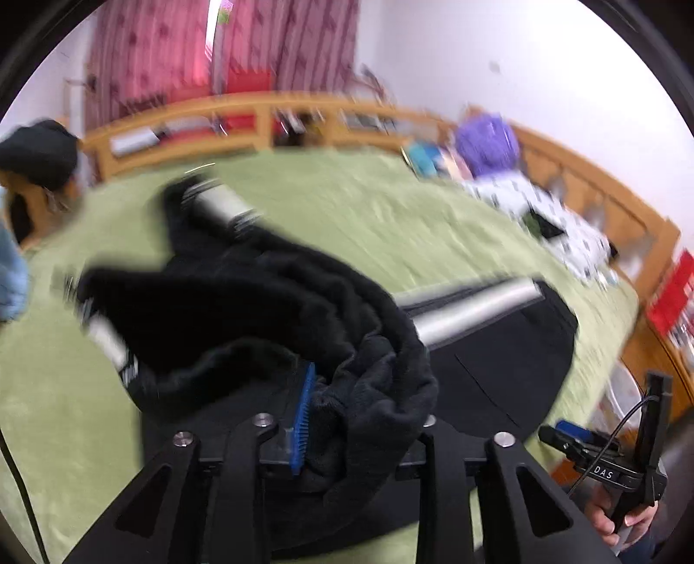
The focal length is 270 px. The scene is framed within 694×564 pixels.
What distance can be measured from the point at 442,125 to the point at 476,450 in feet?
4.962

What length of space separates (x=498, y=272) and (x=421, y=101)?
1711 mm

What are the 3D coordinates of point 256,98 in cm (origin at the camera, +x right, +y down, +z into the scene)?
(-32.7, -76.0, 74.5)

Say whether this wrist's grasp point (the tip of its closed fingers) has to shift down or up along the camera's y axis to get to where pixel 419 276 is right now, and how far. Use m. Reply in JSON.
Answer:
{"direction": "up", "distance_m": 0.082}

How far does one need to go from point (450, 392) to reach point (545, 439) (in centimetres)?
16.6

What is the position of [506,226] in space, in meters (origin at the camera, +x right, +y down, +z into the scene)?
(0.574, -0.264, 0.785)

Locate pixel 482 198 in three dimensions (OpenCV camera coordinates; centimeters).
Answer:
(57.7, -42.6, 93.7)

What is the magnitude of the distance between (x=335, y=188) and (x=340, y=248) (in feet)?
1.074

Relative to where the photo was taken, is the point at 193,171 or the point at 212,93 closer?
the point at 193,171

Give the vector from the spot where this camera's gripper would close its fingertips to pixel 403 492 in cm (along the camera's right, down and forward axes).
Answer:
(5.8, 15.0, 7.4)

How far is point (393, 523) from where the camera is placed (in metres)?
0.184

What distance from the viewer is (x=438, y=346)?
354 mm

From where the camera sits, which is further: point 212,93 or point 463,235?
point 212,93

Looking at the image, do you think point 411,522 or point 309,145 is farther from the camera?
point 309,145

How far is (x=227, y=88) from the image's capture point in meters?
1.385

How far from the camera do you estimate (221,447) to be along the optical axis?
6.7 cm

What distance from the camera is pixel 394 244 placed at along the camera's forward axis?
1.834ft

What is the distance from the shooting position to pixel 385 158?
1059 millimetres

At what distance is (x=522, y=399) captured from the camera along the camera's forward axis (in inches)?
11.45

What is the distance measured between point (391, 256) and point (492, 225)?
1.575ft

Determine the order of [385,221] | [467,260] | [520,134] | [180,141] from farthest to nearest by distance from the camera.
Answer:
[180,141]
[520,134]
[385,221]
[467,260]

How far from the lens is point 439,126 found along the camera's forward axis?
1.111 meters

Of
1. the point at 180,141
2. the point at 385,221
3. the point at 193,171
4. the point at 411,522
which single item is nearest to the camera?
the point at 411,522

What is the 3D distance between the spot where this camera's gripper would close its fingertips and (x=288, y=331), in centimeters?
3.4

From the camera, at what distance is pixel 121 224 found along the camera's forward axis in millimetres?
511

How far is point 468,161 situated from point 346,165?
0.680 m

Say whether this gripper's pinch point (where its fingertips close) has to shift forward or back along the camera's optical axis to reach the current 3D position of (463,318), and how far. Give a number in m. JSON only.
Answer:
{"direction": "forward", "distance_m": 0.251}
